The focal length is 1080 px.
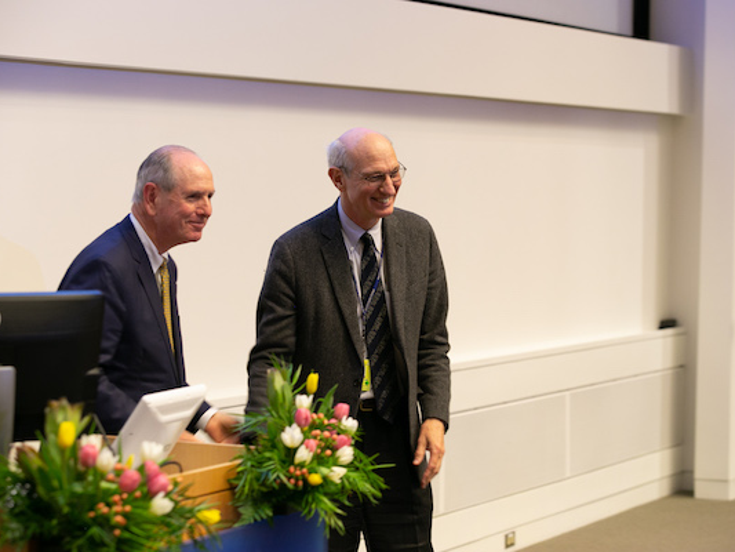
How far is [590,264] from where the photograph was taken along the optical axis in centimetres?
670

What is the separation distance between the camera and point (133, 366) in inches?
119

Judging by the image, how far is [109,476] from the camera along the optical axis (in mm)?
2009

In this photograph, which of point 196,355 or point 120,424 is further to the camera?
point 196,355

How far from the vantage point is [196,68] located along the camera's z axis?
175 inches

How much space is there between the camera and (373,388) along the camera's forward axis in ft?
10.9

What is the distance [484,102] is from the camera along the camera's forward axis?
592 cm

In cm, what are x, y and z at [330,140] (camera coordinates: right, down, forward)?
(-17, -64, 509)

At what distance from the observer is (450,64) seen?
5.57 m

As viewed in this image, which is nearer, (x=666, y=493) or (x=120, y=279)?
(x=120, y=279)

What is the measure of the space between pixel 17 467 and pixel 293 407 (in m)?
0.69

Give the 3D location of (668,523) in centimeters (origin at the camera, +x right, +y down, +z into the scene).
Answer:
(178, 146, 638)

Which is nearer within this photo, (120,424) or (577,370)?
(120,424)

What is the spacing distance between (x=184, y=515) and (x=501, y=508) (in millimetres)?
4072

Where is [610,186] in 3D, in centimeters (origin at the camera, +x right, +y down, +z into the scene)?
(152, -56, 678)

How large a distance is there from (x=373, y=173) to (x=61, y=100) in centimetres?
151

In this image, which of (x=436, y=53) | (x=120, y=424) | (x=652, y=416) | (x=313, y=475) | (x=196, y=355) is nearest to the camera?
(x=313, y=475)

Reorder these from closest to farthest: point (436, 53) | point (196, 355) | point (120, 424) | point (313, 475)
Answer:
1. point (313, 475)
2. point (120, 424)
3. point (196, 355)
4. point (436, 53)

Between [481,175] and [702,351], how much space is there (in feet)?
6.98

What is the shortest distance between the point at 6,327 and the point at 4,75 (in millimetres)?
1910

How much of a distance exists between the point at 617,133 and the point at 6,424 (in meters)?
5.20

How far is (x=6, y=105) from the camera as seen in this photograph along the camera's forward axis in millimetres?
3977

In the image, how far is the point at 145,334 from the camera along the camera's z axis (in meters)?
3.03
